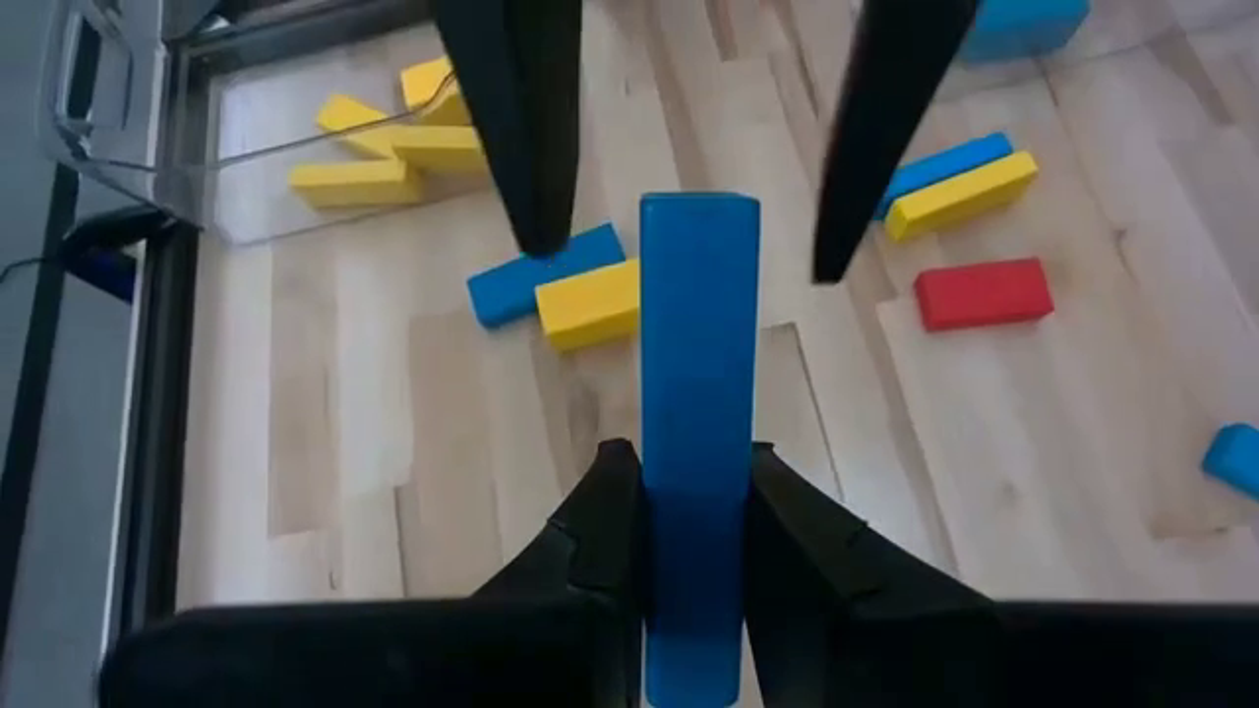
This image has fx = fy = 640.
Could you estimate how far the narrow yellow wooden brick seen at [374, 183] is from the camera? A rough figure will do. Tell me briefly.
38 cm, roughly.
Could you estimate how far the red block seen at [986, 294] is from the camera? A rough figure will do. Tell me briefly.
33 cm, roughly.
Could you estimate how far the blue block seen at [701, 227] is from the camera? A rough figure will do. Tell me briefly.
8 cm, roughly.
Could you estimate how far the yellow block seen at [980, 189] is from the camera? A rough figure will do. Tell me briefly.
33 cm, roughly.
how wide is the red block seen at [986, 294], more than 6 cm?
No
